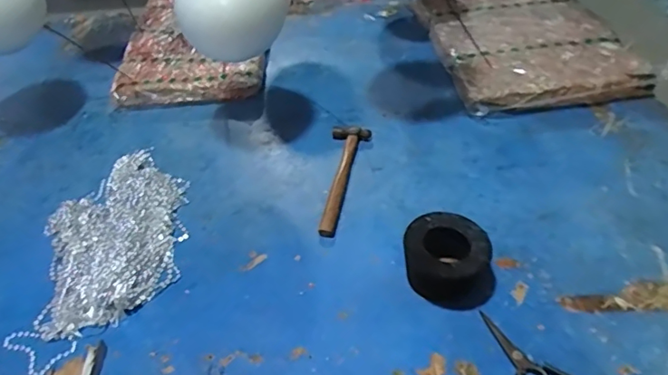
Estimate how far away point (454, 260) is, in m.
0.709
